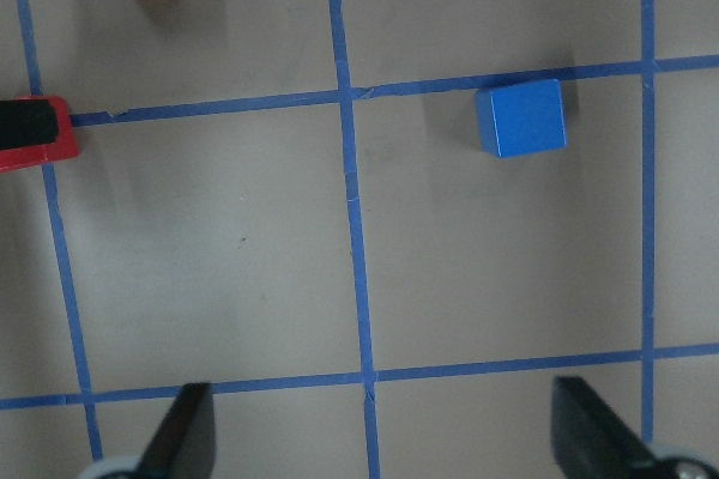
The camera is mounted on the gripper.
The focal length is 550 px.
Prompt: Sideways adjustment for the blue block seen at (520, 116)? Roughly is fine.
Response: 12 centimetres right

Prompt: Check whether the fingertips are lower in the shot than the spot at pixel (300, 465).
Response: no

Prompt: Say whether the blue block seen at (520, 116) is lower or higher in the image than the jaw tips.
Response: higher

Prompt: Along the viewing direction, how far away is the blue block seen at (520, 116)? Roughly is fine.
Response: 39 centimetres

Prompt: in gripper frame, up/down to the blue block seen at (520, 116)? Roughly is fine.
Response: 9 centimetres up

